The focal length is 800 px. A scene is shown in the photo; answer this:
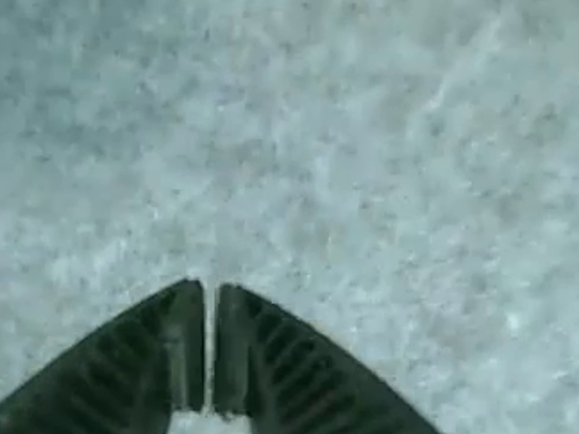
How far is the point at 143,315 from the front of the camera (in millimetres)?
120

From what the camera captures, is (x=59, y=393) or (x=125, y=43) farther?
(x=125, y=43)

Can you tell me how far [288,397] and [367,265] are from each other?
60 millimetres

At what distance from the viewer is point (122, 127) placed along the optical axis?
0.147m

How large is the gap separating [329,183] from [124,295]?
0.045 metres

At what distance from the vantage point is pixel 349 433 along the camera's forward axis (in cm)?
9.7

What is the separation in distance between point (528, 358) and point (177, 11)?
0.326 feet

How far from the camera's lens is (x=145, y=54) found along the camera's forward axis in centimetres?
14.3

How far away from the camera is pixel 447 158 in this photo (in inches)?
6.11

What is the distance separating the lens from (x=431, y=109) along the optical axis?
0.152 m

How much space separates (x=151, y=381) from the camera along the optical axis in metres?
0.108

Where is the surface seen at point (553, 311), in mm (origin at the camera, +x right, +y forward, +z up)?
(53, 168, -19)

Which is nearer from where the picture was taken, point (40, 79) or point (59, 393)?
point (59, 393)

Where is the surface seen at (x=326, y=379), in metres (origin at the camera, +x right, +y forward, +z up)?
(0.005, 0.105, -0.021)

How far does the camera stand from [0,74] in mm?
141

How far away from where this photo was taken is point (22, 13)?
5.47 inches

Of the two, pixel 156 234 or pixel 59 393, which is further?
pixel 156 234

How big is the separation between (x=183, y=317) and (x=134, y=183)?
38mm

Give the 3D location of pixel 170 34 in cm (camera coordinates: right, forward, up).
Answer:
(-2.1, 14.3, 3.3)

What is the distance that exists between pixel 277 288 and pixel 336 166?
2.7 cm
